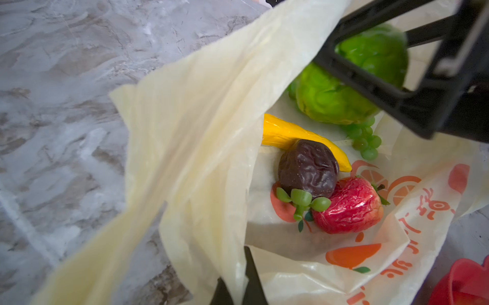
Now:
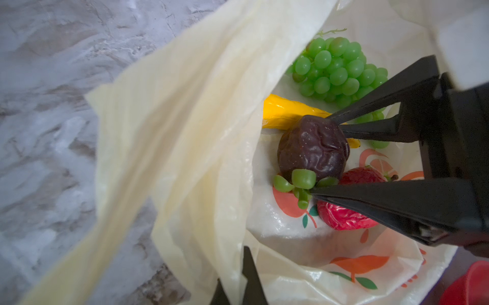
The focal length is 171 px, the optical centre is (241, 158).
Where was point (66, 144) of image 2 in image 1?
[89, 151]
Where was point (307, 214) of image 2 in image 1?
[303, 219]
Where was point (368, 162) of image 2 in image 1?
[358, 173]
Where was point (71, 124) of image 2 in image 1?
[94, 134]
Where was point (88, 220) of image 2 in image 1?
[107, 218]
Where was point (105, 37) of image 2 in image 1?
[124, 59]
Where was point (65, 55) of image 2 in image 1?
[90, 74]
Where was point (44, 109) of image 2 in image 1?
[71, 121]
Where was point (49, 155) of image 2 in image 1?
[75, 161]
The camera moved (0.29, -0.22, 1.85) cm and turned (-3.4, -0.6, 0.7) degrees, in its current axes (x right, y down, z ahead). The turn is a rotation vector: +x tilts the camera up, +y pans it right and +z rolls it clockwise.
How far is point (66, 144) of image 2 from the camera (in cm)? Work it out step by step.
Match in image 1: (89, 151)
Lens distortion: small
With the camera's turn undone = (89, 151) rotated by (3.4, 0.6, -0.7) degrees = (91, 143)
Disparity in x = 91 - 66 = 25 px
Pixels from centre = 91 - 241 = -150 px
Depth = (focal length * move right - pixels from centre * move ahead) / disparity = (171 * 0.29 - (-150) * 1.85) / 25 = (49.59 - (-277.5)) / 25 = 327.09 / 25 = 13.1 cm
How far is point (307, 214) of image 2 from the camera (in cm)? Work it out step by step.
Match in image 1: (303, 219)
Lens distortion: small
With the camera's turn undone = (303, 219) rotated by (3.4, 0.6, -0.7) degrees = (305, 207)
Disparity in y = 207 - 214 = -7 px, too small to triangulate
Depth by eye: about 15.7 cm
